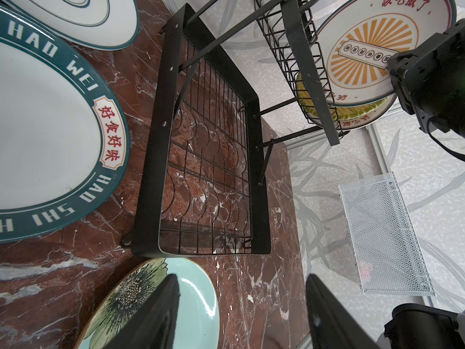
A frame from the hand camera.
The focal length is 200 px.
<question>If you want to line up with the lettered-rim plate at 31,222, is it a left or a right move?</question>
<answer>Easy: left.</answer>
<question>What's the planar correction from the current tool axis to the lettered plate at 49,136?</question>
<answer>The sideways and vertical offset from the gripper's axis to the lettered plate at 49,136 is 20.0 centimeters left and 3.0 centimeters up.</answer>
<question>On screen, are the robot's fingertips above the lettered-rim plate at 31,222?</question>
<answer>No.</answer>
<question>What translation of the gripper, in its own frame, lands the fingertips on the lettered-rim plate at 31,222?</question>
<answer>Go 18.3 centimeters left, 2.2 centimeters down and 7.0 centimeters forward.</answer>
